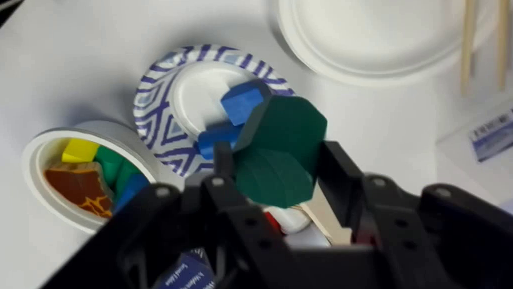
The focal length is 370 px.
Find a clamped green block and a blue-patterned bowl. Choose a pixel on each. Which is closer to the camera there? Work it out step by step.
Clamped green block: at (277, 148), depth ≈ 15.5 cm
Blue-patterned bowl: at (171, 143), depth ≈ 36.9 cm
Depths: 15.5 < 36.9
Closer: clamped green block
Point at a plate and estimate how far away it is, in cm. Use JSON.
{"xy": [191, 77], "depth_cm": 34.1}
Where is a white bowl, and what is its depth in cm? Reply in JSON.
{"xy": [104, 132], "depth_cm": 35.7}
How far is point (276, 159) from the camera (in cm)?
15.5
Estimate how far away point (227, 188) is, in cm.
12.1
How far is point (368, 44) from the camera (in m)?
0.284
